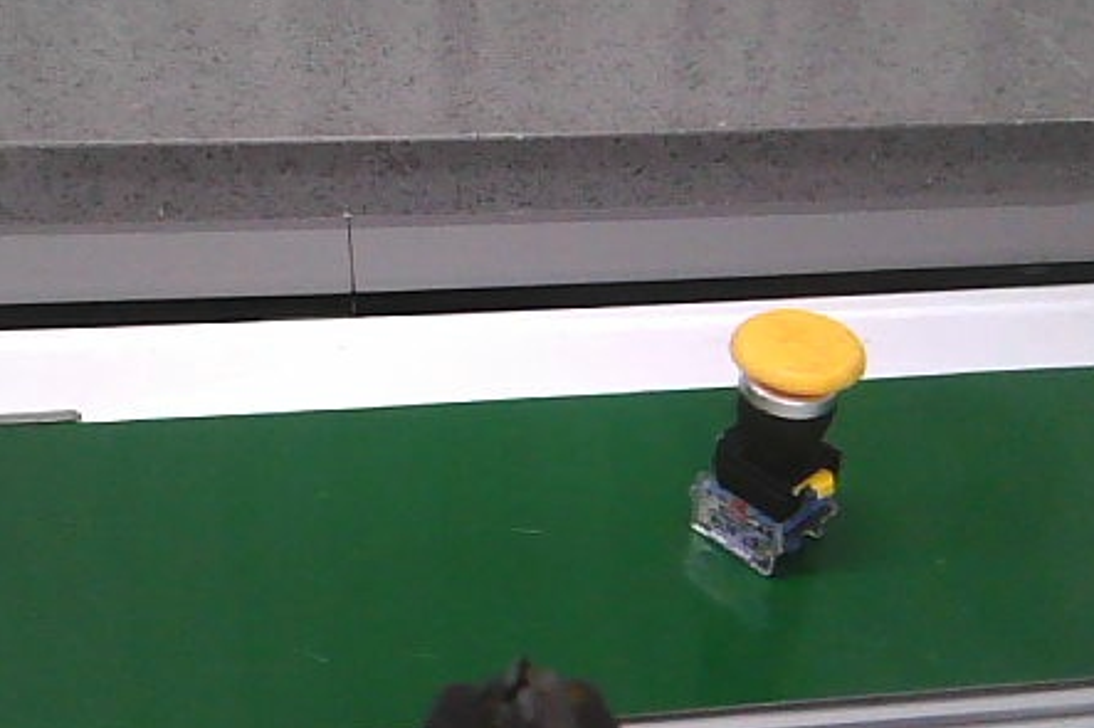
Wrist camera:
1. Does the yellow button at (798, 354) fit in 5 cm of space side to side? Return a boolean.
true
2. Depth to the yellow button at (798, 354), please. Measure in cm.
Maybe 34.1 cm.
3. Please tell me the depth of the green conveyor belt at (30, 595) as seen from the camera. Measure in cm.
Its depth is about 36.3 cm.
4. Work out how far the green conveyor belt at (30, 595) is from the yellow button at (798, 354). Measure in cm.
They're about 23.6 cm apart.
